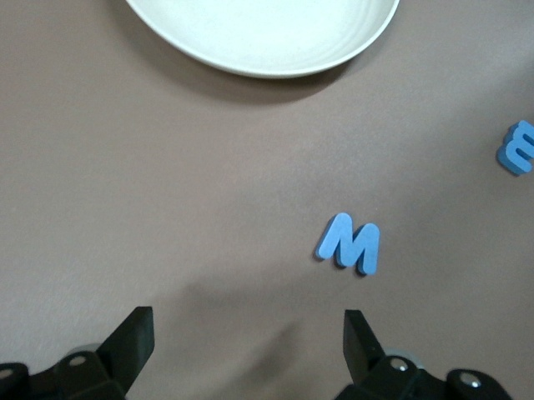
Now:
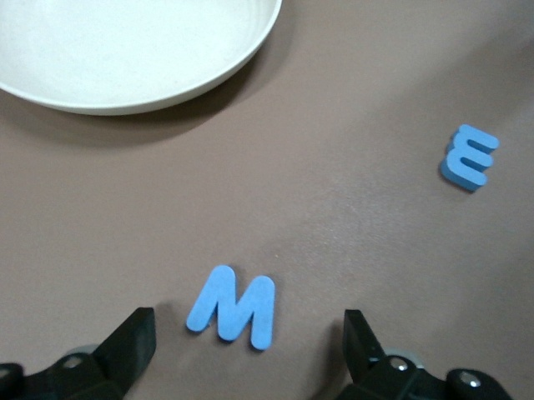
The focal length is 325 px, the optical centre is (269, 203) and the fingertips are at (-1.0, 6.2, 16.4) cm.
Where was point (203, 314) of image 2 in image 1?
[331, 246]
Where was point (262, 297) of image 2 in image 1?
[370, 239]
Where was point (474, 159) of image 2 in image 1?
[526, 151]
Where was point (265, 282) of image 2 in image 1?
[373, 228]
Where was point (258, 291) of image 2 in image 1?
[368, 234]
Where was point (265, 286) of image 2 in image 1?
[373, 231]
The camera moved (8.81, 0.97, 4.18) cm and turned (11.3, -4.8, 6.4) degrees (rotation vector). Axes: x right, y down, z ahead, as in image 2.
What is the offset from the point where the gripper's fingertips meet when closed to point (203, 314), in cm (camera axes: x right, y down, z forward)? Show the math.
Match in image 1: (331, 246)
Lens distortion: small
With the camera's turn undone = (331, 246) rotated by (-11.3, 4.8, -6.4) degrees = (372, 306)
Disparity in x = 372 − 203 = 169 px
Pixels from centre = 372 − 269 = 103 px
Depth = (focal length × move right − pixels from centre × move ahead) ÷ disparity = (325 × 8.81 − 103 × 4.18) ÷ 169 = (2863.25 − 430.54) ÷ 169 = 2432.71 ÷ 169 = 14.4 cm
Right of the camera = (x − centre x) × depth ÷ focal length = (203 − 269) × 14.4 ÷ 325 = -2.9 cm
Down from the camera = (y − centre y) × depth ÷ focal length = (314 − 203) × 14.4 ÷ 325 = 4.9 cm
From the fingertips = (right, down, depth) − fingertips = (-2.9, 4.9, 14.4) − (-1.0, 6.2, 16.4) = (-1.9, -1.3, -2.0) cm
Between the fingers? maybe
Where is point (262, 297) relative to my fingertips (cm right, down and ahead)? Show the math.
Match in image 1: (370, 239)
Lens distortion: small
With the camera's turn undone = (370, 239) rotated by (-11.3, 4.8, -6.4) degrees = (413, 294)
Disparity in x = 413 − 262 = 151 px
Pixels from centre = 413 − 269 = 144 px
Depth = (focal length × move right − pixels from centre × move ahead) ÷ disparity = (325 × 8.81 − 144 × 4.18) ÷ 151 = (2863.25 − 601.92) ÷ 151 = 2261.33 ÷ 151 = 15.0 cm
Right of the camera = (x − centre x) × depth ÷ focal length = (262 − 269) × 15.0 ÷ 325 = -0.3 cm
Down from the camera = (y − centre y) × depth ÷ focal length = (297 − 203) × 15.0 ÷ 325 = 4.3 cm
From the fingertips = (right, down, depth) − fingertips = (-0.3, 4.3, 15.0) − (-1.0, 6.2, 16.4) = (0.7, -1.9, -1.4) cm
Between the fingers? no
